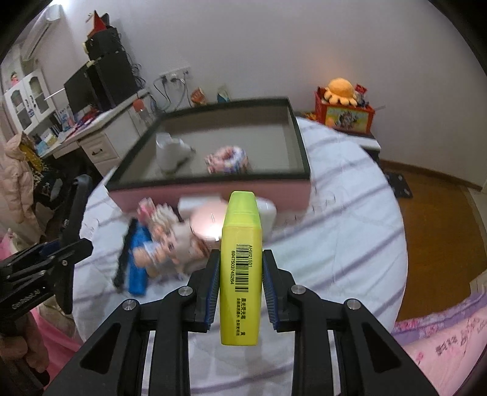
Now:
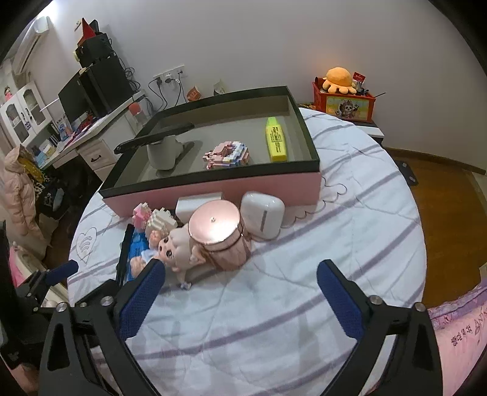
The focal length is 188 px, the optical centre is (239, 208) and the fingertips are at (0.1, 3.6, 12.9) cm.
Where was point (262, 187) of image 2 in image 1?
[258, 191]
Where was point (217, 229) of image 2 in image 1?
[216, 227]
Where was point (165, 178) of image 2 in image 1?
[169, 177]
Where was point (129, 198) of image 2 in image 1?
[133, 193]
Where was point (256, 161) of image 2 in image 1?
[254, 168]
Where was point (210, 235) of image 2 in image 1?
[209, 232]
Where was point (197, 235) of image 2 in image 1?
[198, 231]
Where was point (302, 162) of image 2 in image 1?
[295, 171]
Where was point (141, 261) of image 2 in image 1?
[145, 252]
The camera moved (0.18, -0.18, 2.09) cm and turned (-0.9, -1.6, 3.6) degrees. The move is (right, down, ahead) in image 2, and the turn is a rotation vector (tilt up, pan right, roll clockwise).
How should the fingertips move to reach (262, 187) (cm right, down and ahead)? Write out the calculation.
In image 1: (258, 191)
Lens distortion: small
Without the rotation = (258, 191) rotated by (0.9, 1.6, -3.6) degrees = (262, 187)
Parallax in x = 262 - 262 = 0 px, too small to triangulate
Depth: about 18.1 cm
Right of the camera = (x - centre x) * depth / focal length = (262 - 239) * 18.1 / 188 = 2.2 cm
Down from the camera = (y - centre y) * depth / focal length = (187 - 208) * 18.1 / 188 = -2.0 cm
From the fingertips = (right, down, depth) - fingertips = (2.2, -2.0, 18.1) - (0.1, 3.6, 12.9) = (2.1, -5.6, 5.2) cm
Would closing now pinch that exact spot? no
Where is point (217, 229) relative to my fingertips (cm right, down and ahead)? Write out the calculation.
In image 1: (216, 227)
Lens distortion: small
Without the rotation = (216, 227) rotated by (0.9, 1.6, -3.6) degrees = (222, 225)
Parallax in x = 222 - 217 = 5 px, too small to triangulate
Depth: about 14.4 cm
Right of the camera = (x - centre x) * depth / focal length = (217 - 239) * 14.4 / 188 = -1.7 cm
Down from the camera = (y - centre y) * depth / focal length = (229 - 208) * 14.4 / 188 = 1.6 cm
From the fingertips = (right, down, depth) - fingertips = (-1.7, 1.6, 14.4) - (0.1, 3.6, 12.9) = (-1.8, -2.0, 1.5) cm
Would closing now pinch that exact spot? no
